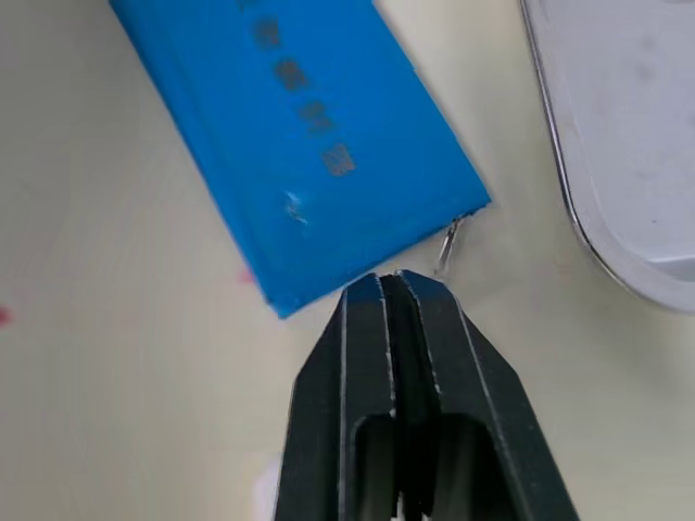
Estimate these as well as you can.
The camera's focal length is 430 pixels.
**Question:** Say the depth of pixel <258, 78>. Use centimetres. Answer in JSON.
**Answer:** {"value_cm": 14.2}

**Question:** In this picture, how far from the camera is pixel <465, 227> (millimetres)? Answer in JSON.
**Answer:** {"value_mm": 161}

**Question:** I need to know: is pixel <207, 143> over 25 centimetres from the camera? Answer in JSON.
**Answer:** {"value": false}

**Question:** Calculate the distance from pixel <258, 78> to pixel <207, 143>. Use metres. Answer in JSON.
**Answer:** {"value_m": 0.028}

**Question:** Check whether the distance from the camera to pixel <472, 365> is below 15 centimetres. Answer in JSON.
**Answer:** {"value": true}

